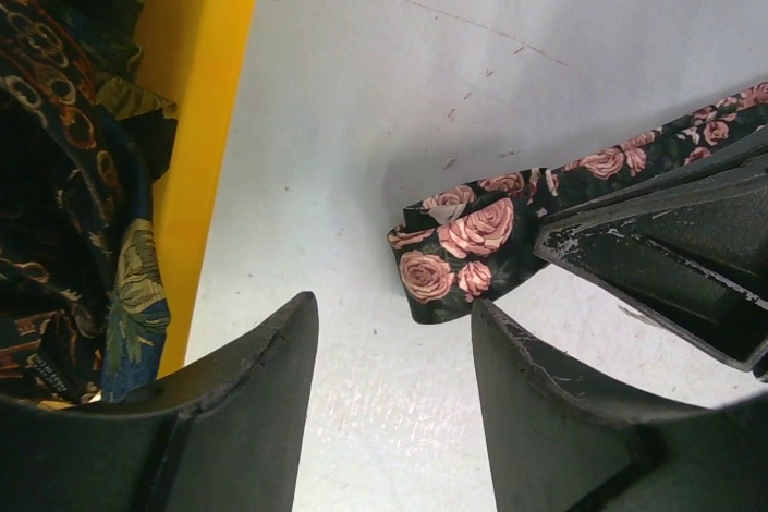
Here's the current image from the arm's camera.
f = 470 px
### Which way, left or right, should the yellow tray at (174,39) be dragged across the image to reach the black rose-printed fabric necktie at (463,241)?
right

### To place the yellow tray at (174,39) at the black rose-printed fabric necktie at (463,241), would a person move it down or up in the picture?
down

